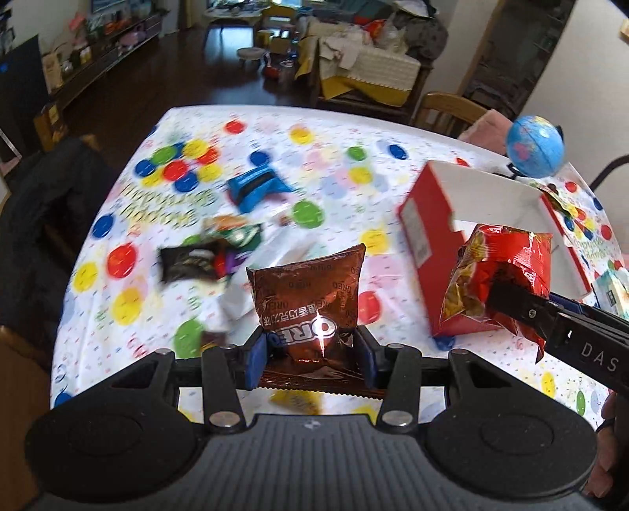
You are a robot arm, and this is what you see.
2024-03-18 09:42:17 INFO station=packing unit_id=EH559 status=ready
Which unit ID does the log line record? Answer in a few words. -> EH559
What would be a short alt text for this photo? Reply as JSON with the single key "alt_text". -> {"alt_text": "A black gripper at a table with a colourful dotted cloth, snack packets, an open box and a small globe"}
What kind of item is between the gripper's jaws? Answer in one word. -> Packet
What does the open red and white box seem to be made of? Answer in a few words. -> Cardboard
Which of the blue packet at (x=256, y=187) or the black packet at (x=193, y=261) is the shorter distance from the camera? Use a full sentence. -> Weighing the blue packet at (x=256, y=187) against the black packet at (x=193, y=261) for camera distance, the nearer is the black packet.
